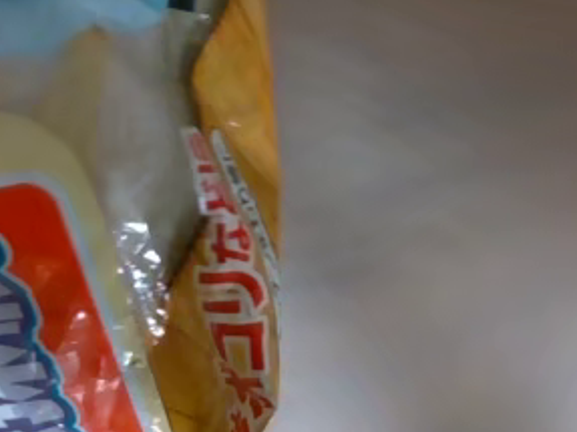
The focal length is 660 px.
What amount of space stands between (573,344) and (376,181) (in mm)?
172

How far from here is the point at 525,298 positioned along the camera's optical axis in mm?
258

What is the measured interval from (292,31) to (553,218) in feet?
0.458

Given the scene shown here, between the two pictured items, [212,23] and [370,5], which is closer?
[212,23]

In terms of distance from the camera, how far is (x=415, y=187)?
192mm

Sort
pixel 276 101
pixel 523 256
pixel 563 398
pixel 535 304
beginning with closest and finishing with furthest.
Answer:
pixel 276 101 → pixel 523 256 → pixel 535 304 → pixel 563 398

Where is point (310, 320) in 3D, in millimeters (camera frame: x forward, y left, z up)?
(192, -6, -31)

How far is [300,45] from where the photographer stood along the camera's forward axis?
0.149m

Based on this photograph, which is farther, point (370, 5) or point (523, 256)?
point (523, 256)

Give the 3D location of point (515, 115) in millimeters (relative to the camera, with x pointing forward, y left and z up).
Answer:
(203, -66, 29)

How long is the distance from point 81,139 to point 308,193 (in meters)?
0.064

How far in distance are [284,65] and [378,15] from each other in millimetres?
27

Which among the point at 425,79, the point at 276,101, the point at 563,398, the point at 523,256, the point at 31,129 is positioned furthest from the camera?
the point at 563,398

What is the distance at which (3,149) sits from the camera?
0.118m

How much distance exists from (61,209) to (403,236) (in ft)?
0.350

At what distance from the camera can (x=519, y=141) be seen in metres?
0.210

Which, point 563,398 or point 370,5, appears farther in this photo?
point 563,398

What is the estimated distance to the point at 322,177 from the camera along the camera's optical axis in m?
0.170

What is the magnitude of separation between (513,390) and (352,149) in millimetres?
172

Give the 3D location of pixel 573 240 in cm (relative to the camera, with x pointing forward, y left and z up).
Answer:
(25.7, -10.7, -1.0)

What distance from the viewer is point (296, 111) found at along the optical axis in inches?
6.14

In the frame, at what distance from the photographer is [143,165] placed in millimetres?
133

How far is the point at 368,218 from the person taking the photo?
18.7cm
